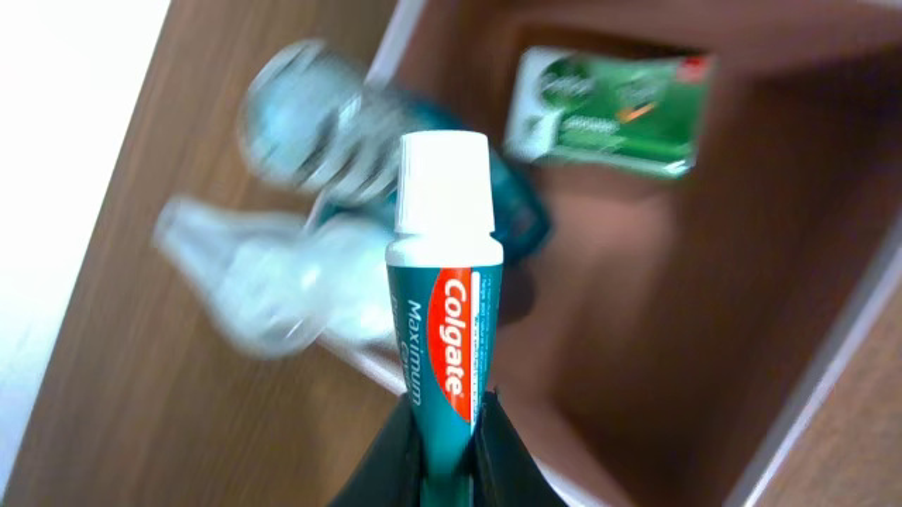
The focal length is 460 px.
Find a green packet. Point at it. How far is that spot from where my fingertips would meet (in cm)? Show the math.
Where the fingertips would meet: at (448, 416), depth ~ 9.5 cm
Green packet: at (606, 110), depth ~ 21.7 cm
Ahead = object depth - fingertip depth = 21.7 - 9.5 = 12.2 cm
Right of the fingertips ~ 7.4 cm
Down from the fingertips ~ -10.2 cm
Total distance = sqrt(ahead**2 + right**2 + down**2) = sqrt(12.2**2 + 7.4**2 + (-10.2)**2) = 17.5 cm
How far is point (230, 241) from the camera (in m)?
0.121
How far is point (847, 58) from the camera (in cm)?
17.3
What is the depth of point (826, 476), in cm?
20.7
